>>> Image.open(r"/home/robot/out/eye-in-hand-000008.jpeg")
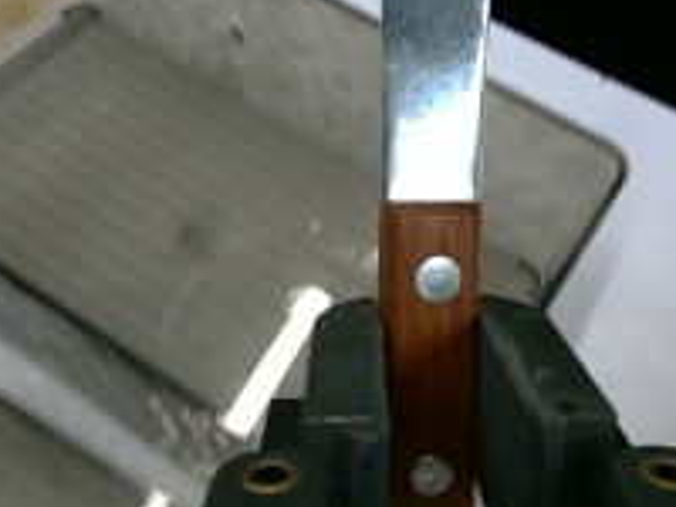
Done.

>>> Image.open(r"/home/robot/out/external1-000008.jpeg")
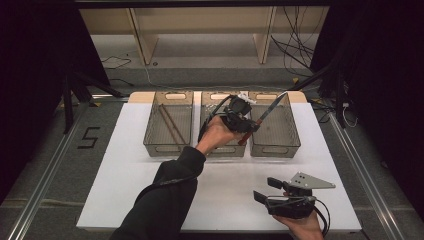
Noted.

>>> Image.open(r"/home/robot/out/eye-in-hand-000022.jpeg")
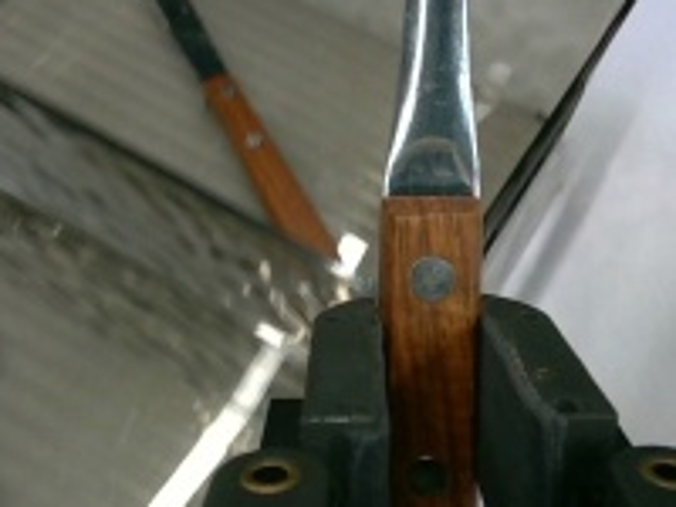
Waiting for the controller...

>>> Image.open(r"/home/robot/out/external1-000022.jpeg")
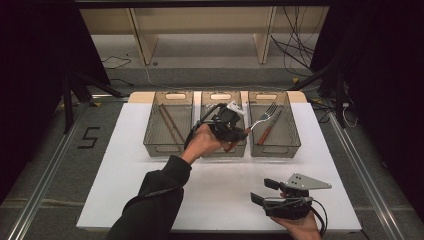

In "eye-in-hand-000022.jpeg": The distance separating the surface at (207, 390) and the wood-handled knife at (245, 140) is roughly 0.10 m.
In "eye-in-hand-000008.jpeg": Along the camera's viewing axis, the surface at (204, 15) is 0.32 m out.
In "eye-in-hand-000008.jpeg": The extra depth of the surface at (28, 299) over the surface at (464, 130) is 0.11 m.
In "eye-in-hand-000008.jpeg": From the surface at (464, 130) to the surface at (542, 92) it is 0.30 m.
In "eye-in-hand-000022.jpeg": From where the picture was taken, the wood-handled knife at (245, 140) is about 0.29 m away.
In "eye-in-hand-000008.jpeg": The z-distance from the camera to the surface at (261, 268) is 0.29 m.
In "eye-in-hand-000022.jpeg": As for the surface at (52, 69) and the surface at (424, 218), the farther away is the surface at (52, 69).
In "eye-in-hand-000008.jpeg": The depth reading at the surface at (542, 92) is 0.37 m.
